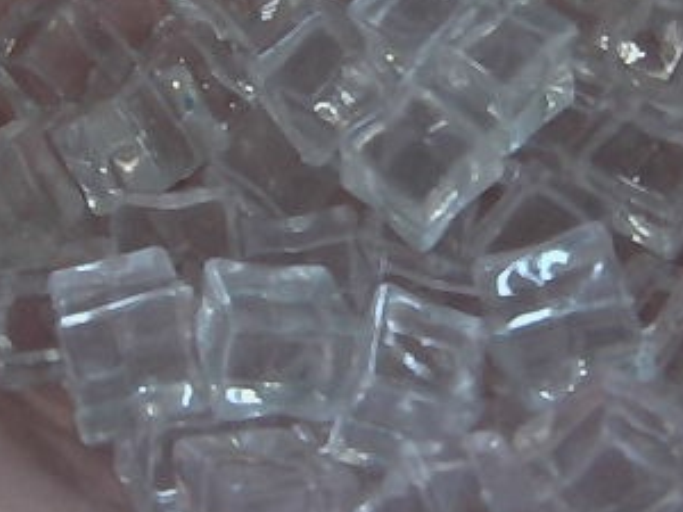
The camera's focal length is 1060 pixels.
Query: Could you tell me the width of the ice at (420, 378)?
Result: It measures about 2.1 cm.
